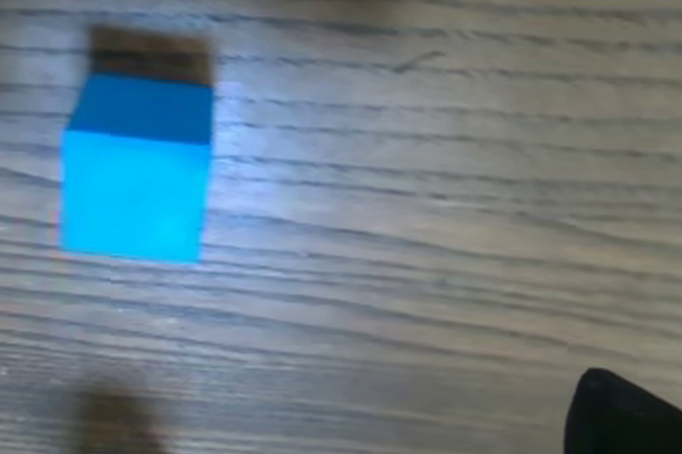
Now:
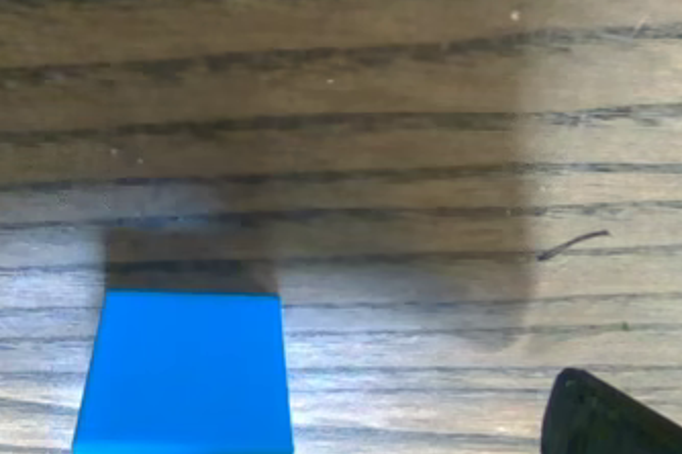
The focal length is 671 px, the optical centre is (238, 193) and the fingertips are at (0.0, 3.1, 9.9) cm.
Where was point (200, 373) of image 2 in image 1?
[153, 113]
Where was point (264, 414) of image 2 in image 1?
[194, 135]
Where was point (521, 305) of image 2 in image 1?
[387, 112]
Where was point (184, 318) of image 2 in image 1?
[145, 88]
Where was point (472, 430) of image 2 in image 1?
[355, 227]
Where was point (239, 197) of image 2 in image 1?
[190, 1]
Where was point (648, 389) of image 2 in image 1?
[481, 198]
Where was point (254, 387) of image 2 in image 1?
[189, 125]
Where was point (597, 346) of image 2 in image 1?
[442, 155]
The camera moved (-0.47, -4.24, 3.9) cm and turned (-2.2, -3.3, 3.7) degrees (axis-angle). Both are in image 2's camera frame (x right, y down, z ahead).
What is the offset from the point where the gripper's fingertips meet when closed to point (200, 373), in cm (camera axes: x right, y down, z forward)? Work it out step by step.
Same point in image 1: (153, 113)
Lens distortion: small
With the camera's turn undone = (153, 113) rotated by (2.2, 3.3, -3.7) degrees = (186, 92)
Parallax in y = 92 - 373 = -281 px
Pixels from centre = 92 - 193 = -101 px
Depth = (focal length · move down - pixels from centre · move ahead) / parallax = (671 · (-4.24) - (-101) · 3.9) / (-281) = (-2845.04 - (-393.9)) / (-281) = -2451.14 / (-281) = 8.7 cm
Right of the camera = (x - centre x) · depth / focal length = (200 - 238) · 8.7 / 671 = -0.5 cm
Down from the camera = (y - centre y) · depth / focal length = (373 - 193) · 8.7 / 671 = 2.3 cm
Offset = (right, down, depth) - fingertips = (-0.5, 2.3, 8.7) - (0.0, 3.1, 9.9) = (-0.5, -0.8, -1.2) cm
If I closed now, would that point be between the fingertips? maybe
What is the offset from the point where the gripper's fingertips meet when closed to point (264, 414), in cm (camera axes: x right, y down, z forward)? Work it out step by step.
Same point in image 1: (194, 135)
Lens distortion: small
With the camera's turn undone = (194, 135) rotated by (2.2, 3.3, -3.7) degrees = (228, 111)
Parallax in y = 111 - 414 = -303 px
Pixels from centre = 111 - 193 = -82 px
Depth = (focal length · move down - pixels from centre · move ahead) / parallax = (671 · (-4.24) - (-82) · 3.9) / (-303) = (-2845.04 - (-319.8)) / (-303) = -2525.24 / (-303) = 8.3 cm
Right of the camera = (x - centre x) · depth / focal length = (264 - 238) · 8.3 / 671 = 0.3 cm
Down from the camera = (y - centre y) · depth / focal length = (414 - 193) · 8.3 / 671 = 2.7 cm
Offset = (right, down, depth) - fingertips = (0.3, 2.7, 8.3) - (0.0, 3.1, 9.9) = (0.3, -0.4, -1.6) cm
If I closed now, would that point be between the fingertips? maybe
